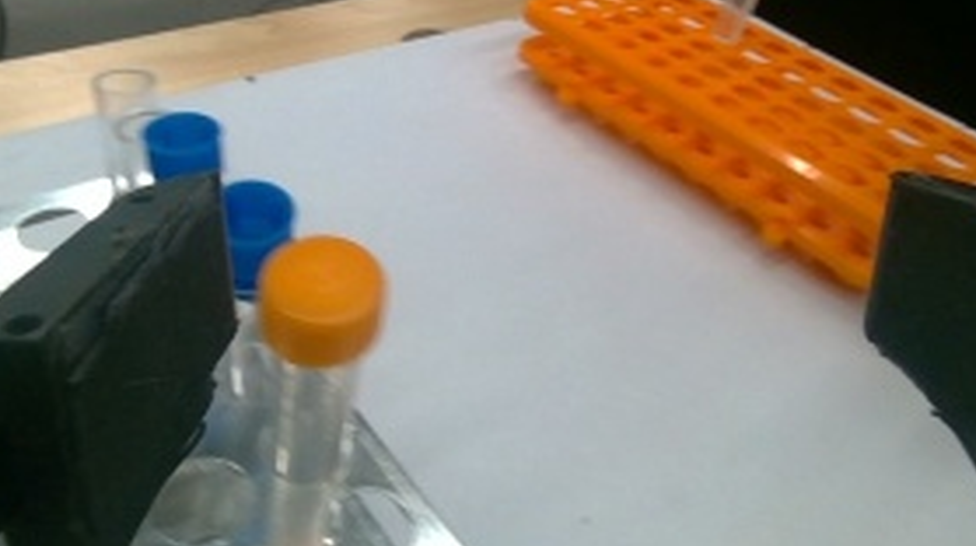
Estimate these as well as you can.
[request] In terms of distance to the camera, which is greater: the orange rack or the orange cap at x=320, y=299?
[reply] the orange rack
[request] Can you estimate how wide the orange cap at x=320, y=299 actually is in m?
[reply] 0.020 m
